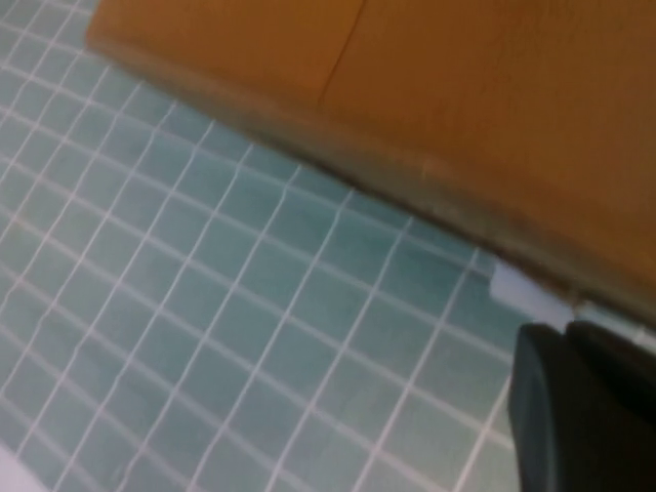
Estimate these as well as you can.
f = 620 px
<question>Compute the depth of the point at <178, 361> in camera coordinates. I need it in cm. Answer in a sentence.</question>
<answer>I'd estimate 43.7 centimeters.</answer>
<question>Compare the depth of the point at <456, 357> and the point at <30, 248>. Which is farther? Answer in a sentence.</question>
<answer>I'd go with the point at <30, 248>.</answer>
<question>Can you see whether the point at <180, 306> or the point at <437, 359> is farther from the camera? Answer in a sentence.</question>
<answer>I think the point at <180, 306>.</answer>
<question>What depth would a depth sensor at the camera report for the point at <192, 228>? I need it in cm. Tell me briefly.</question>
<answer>Approximately 47.6 centimeters.</answer>
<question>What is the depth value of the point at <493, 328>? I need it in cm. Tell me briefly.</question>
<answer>Close to 35.7 centimeters.</answer>
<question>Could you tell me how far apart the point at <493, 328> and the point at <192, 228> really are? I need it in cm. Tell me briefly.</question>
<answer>About 23.9 centimeters, straight-line.</answer>
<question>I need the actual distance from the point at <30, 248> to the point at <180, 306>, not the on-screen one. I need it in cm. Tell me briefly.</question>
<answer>Just about 17.8 centimeters.</answer>
